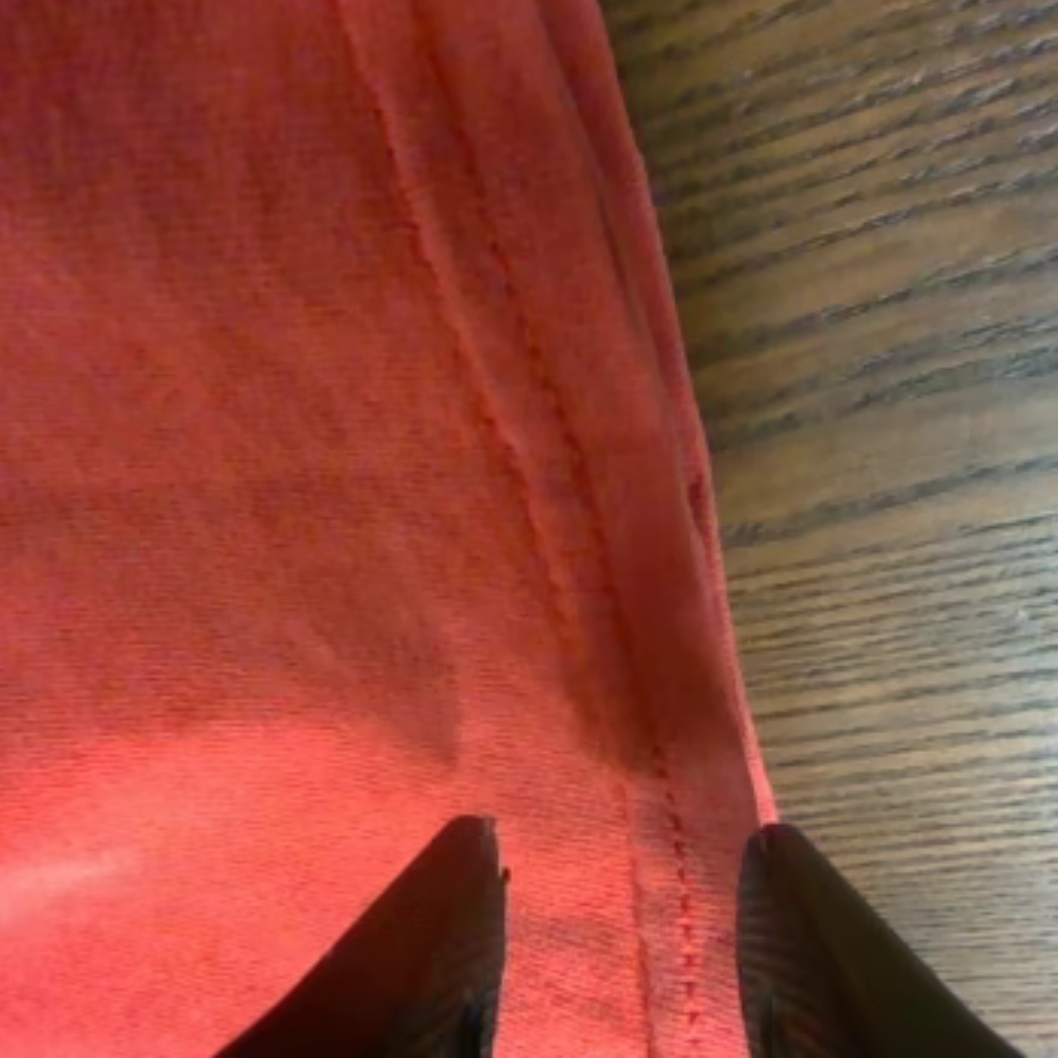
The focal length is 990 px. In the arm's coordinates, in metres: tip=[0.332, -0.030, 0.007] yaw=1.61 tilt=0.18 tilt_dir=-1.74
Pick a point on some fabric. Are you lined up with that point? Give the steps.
Fabric: pixel (190, 567)
Going straight down, the gripper lands at: (641, 770)
Gap right in the image: about -0.050 m
Gap up in the image: about 0.021 m
Image right, in the arm's axes = (cos(yaw), sin(yaw)) = (cos(1.61), sin(1.61)) = (-0.039, 0.999)
Image up, in the arm's axes = (-sin(yaw), cos(yaw)) = (-0.999, -0.039)
Move = gap right * image right + gap up * image up = -0.050 * (-0.039, 0.999) + 0.021 * (-0.999, -0.039) = (-0.019, -0.051) m
Goal = tip + move = (0.332, -0.030) + (-0.019, -0.051) = (0.313, -0.081) m
Length of the move = sqrt((-0.019)^2 + (-0.051)^2) = 0.054 m
Lined up (within 0.02 m)? 0.054 >= 0.02, so no
